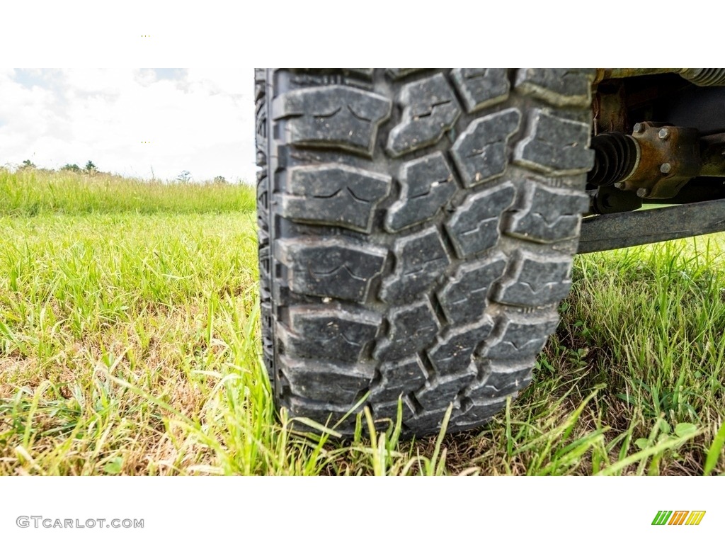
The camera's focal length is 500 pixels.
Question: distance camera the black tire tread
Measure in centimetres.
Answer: 41.0 centimetres

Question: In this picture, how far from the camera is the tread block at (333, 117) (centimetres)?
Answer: 37.7 centimetres

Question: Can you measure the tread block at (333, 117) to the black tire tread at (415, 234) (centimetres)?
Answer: 11.2 centimetres

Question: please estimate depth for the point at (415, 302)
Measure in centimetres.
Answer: 43.3 centimetres

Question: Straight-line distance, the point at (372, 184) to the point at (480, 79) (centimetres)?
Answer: 11.7 centimetres

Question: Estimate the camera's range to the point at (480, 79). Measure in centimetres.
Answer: 38.9 centimetres

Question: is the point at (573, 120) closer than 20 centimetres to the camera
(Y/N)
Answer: N

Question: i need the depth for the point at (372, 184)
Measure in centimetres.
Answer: 39.0 centimetres

